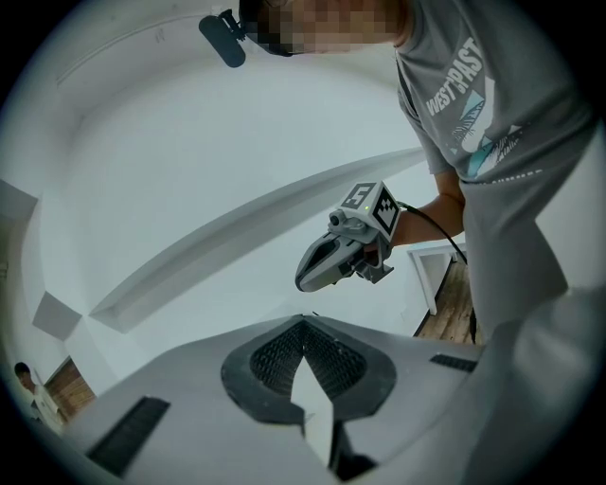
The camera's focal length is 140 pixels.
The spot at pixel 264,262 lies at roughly 648 millimeters from the camera.
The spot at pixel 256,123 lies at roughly 505 millimeters from the camera.
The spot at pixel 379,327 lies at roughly 744 millimeters from the camera.
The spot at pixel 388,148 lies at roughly 834 millimeters from the camera.
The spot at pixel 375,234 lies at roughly 187 millimeters from the camera.
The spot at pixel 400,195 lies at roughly 998 millimeters from the camera.
